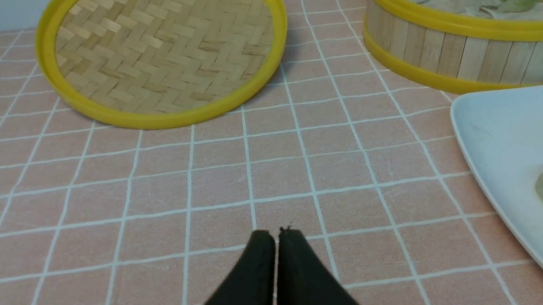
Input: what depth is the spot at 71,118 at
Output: around 40.6 cm
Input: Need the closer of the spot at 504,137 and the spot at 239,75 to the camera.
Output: the spot at 504,137
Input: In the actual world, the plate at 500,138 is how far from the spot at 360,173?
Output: around 11.5 cm
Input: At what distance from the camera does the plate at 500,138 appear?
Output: around 33.2 cm
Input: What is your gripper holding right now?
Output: Nothing
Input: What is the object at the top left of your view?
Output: It is a round, shallow woven tray or basket with a yellow rim.
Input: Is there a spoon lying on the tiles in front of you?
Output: No, there is no spoon on the tiles.
